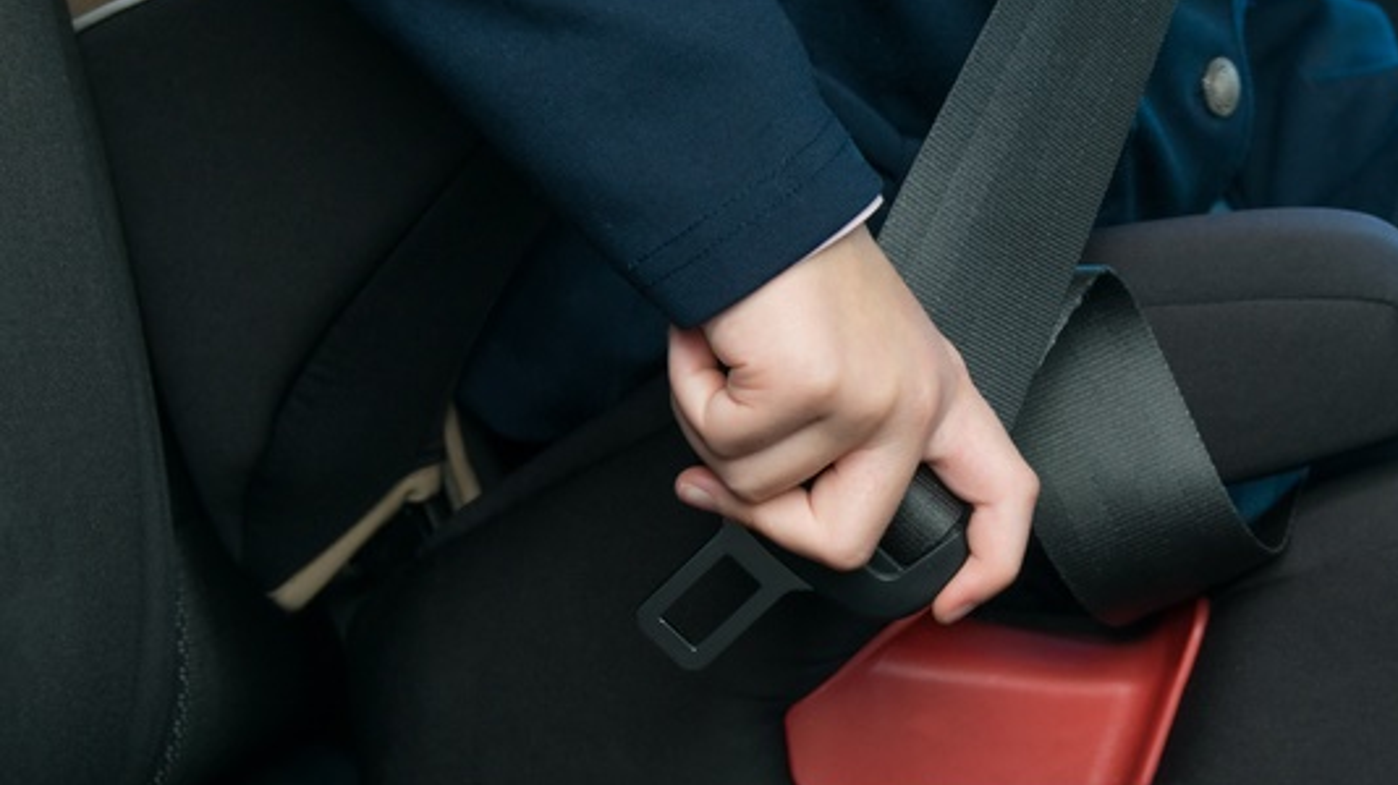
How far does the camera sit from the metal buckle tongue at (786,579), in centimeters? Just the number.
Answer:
88.6
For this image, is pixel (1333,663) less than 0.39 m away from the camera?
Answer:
no
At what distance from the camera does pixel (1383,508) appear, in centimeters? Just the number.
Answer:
96.7
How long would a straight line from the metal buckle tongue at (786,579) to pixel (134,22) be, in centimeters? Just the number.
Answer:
23.0
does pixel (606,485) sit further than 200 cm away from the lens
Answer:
no
